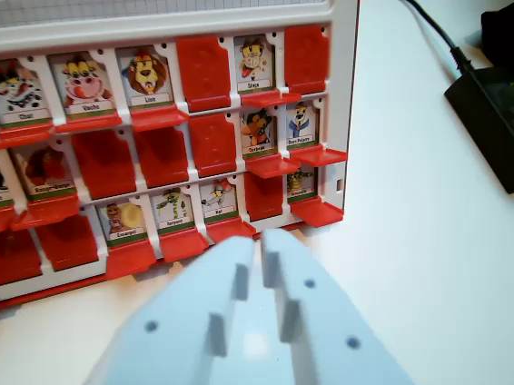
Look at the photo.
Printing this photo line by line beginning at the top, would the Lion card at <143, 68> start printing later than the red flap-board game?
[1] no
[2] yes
[1] no
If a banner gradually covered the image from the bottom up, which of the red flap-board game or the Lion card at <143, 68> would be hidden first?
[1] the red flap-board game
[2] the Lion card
[1] the red flap-board game
